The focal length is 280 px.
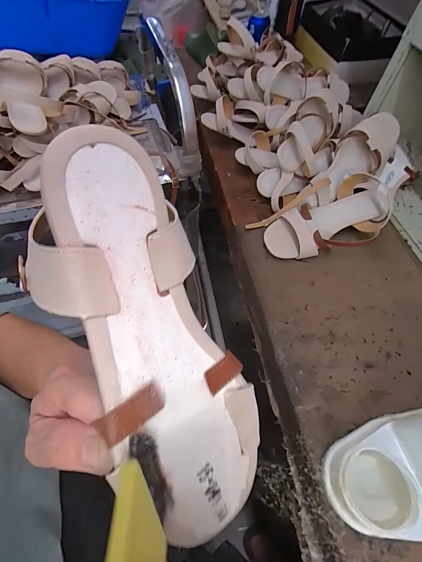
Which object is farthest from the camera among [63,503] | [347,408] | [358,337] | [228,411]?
[358,337]

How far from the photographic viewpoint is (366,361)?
0.412m

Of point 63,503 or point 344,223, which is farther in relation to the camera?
point 344,223

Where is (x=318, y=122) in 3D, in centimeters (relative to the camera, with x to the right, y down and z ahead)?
(20.7, -30.9, 54.0)

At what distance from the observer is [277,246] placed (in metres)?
0.486

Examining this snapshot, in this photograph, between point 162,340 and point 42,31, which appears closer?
point 162,340

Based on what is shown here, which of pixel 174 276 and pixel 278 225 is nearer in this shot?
pixel 174 276

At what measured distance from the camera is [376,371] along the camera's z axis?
1.332 feet

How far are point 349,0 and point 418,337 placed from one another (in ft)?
3.680

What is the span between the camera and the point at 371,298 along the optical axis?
461 millimetres

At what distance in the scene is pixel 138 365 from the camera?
130 millimetres

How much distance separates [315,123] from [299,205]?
16.5cm

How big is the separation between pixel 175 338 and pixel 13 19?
99.9cm

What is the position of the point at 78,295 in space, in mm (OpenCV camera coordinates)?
(-59, 6, 121)

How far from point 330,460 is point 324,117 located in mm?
577

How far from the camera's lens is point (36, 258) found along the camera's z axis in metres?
0.122

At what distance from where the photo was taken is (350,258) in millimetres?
504

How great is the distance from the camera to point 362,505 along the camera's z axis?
0.307 meters

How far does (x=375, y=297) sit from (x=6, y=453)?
19.96 inches

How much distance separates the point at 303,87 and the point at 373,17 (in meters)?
0.532

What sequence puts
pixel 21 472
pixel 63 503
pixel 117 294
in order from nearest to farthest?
pixel 117 294 < pixel 21 472 < pixel 63 503

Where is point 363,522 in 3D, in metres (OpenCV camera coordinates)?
(0.148, 0.235, 0.296)

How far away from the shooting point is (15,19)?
65.4 centimetres
